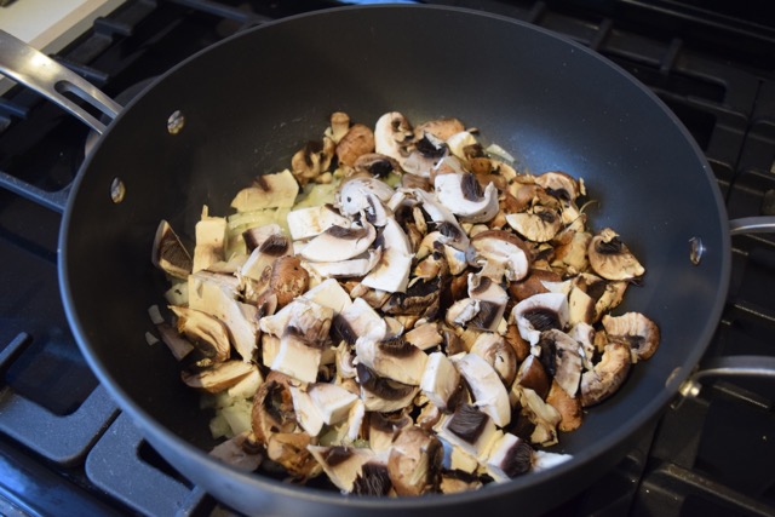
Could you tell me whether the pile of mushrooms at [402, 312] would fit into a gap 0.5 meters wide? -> yes
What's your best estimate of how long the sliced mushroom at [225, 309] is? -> 4.6 centimeters
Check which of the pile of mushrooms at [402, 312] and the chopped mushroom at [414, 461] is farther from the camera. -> the pile of mushrooms
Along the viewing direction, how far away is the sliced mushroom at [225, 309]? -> 50.6 centimeters
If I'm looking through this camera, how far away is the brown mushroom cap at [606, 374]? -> 47.6 centimeters
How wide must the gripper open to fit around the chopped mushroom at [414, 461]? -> 2.1 centimeters
